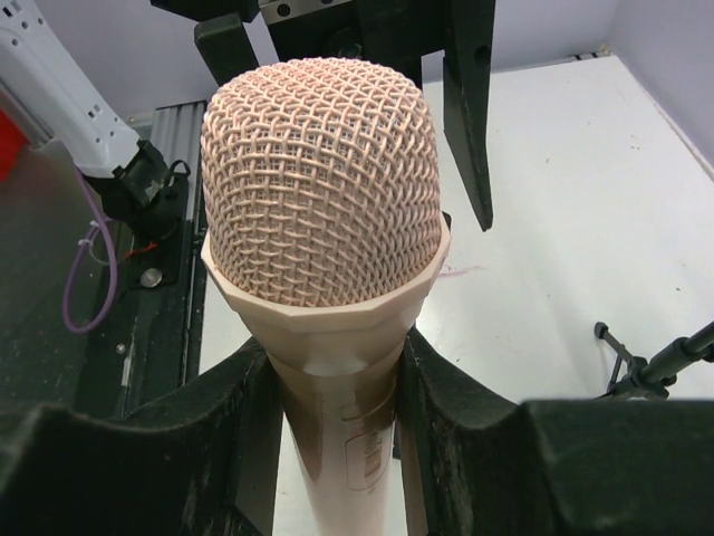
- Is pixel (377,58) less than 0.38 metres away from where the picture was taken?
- yep
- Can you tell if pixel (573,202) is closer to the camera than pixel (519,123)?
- yep
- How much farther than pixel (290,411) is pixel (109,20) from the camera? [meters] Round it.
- ~0.55 metres
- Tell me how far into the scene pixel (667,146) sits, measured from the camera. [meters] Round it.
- ~0.64 metres
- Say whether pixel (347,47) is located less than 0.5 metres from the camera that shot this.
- yep
